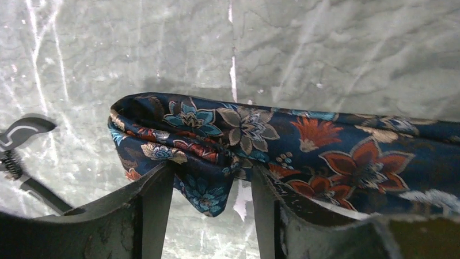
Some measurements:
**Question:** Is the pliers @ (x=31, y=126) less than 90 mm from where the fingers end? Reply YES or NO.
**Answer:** NO

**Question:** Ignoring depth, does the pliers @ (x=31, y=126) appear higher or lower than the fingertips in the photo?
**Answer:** In the photo, the pliers @ (x=31, y=126) appears higher than the fingertips.

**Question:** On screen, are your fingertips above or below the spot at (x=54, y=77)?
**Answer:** The fingertips appear below the spot at (x=54, y=77) in the photo.

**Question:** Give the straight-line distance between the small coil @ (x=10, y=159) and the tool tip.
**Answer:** My estimate: 25.9 cm.

